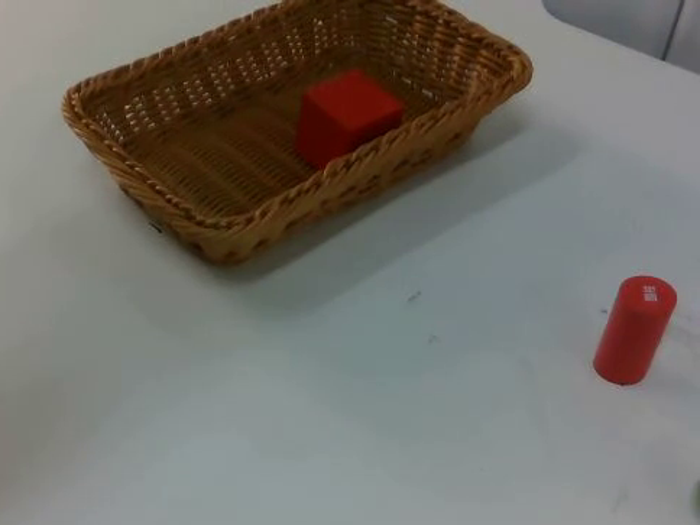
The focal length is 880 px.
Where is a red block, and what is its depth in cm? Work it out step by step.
Pixel: (347, 109)
Endpoints: (296, 137), (385, 91)
Size in the image = sqrt((385 - 296)^2 + (137 - 91)^2) = 100 px
Actual size: about 6.6 cm
Depth = focal length * actual size / size in the image = 880 * 6.6 / 100 = 58.1 cm
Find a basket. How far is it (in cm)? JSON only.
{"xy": [190, 123], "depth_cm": 65.8}
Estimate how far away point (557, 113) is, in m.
0.680
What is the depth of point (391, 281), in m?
0.566
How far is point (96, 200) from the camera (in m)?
0.634
